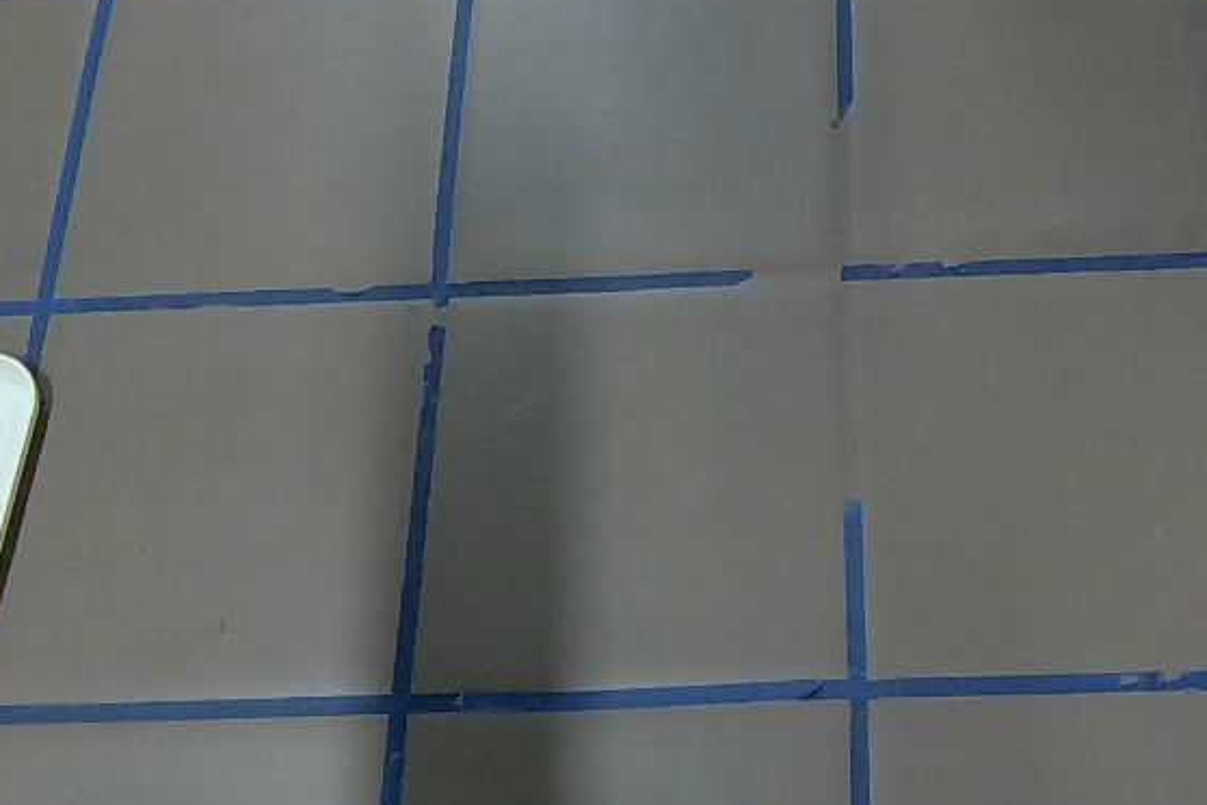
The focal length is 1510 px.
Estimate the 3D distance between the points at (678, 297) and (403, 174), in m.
0.196
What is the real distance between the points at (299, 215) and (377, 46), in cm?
12.7
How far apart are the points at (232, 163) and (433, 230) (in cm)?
14.3
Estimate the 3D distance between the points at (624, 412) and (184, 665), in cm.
26.8
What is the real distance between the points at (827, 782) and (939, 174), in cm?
35.5
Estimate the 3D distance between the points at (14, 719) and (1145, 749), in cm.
59.3
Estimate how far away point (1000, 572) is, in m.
0.806
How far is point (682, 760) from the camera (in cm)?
77.5
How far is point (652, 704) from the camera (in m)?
0.789
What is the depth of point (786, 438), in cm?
84.3
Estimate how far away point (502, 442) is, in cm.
85.4
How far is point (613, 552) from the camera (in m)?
0.823
